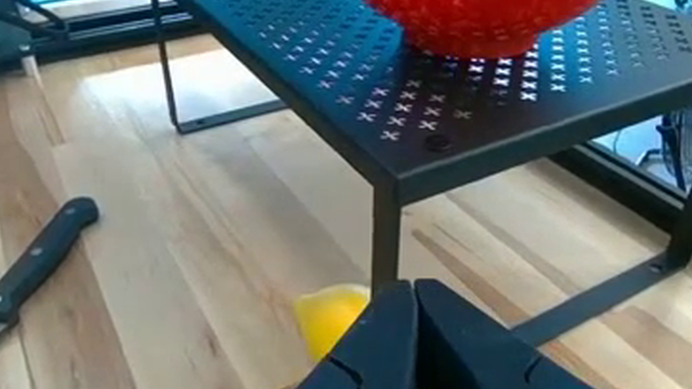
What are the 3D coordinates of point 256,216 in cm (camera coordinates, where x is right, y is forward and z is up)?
(-5.8, 40.7, -1.4)

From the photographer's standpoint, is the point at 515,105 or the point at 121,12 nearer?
the point at 515,105

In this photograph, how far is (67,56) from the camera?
0.629 m

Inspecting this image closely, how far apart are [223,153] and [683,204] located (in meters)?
0.320

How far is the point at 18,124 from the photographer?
51.4 centimetres

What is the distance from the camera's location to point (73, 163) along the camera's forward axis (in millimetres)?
463

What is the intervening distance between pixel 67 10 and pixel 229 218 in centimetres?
43.2

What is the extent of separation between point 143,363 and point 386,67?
185 mm

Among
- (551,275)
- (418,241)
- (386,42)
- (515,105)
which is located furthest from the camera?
(418,241)

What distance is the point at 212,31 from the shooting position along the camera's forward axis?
1.059 feet

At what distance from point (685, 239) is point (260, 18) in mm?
268

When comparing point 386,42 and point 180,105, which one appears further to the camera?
point 180,105

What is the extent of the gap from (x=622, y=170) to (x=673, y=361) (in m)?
0.153

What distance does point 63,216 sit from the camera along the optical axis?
1.267 ft

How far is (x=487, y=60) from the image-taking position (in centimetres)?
27.1

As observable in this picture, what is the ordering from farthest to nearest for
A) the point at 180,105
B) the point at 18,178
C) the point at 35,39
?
the point at 35,39 → the point at 180,105 → the point at 18,178

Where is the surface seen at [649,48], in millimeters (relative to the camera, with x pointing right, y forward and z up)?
(140, 281, 67)

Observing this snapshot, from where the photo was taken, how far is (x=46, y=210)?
0.415m

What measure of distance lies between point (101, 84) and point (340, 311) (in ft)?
1.299

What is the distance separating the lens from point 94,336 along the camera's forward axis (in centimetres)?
32.2

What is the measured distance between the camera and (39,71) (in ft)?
1.953

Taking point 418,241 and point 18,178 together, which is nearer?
point 418,241

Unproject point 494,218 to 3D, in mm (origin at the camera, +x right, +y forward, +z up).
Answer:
(97, 402, -16)
